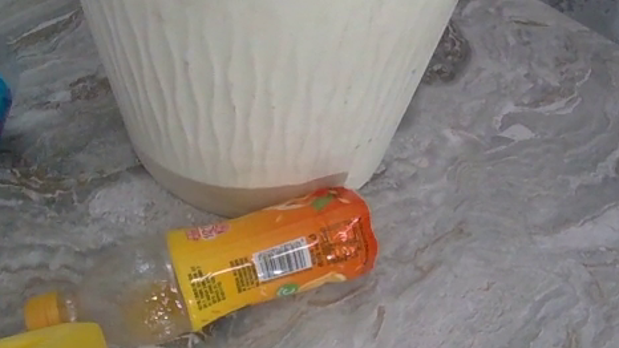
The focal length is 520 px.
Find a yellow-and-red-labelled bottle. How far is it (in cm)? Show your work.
Pixel: (150, 290)
Endpoints: (27, 323), (372, 231)
Span in the image = sqrt((372 - 27)**2 + (323 - 231)**2) = 357 px
Real span ~ 19.9 cm
Depth = focal length * real span / span in the image = 520 * 19.9 / 357 = 29.0 cm
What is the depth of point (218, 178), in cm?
34.0
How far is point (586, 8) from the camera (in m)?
0.698
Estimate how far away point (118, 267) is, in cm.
29.8
